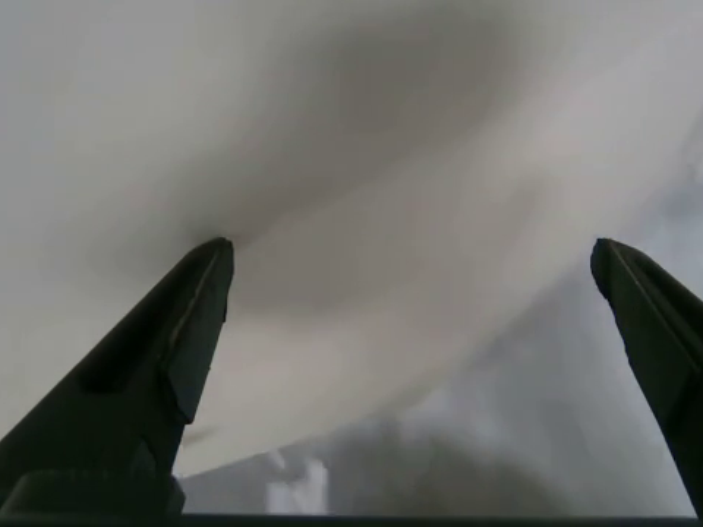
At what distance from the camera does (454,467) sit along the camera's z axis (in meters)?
0.676

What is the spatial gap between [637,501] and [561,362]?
7.28 inches

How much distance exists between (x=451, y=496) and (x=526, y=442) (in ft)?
0.438

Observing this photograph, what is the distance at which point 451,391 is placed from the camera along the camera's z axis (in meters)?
0.694

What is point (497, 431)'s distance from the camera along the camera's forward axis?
658 mm

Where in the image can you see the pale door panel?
(352, 161)

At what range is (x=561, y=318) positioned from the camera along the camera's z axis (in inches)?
25.29

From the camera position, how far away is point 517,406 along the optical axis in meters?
0.650

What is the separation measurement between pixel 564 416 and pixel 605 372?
79mm

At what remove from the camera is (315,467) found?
0.773 m

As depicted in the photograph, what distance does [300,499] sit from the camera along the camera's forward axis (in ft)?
2.575

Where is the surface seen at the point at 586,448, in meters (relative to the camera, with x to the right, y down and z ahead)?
(0.304, 0.240, 0.603)

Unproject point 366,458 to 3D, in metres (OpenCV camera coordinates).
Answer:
(0.024, 0.301, 0.740)

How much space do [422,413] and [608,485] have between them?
0.257 metres

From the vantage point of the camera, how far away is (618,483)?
58.0 cm
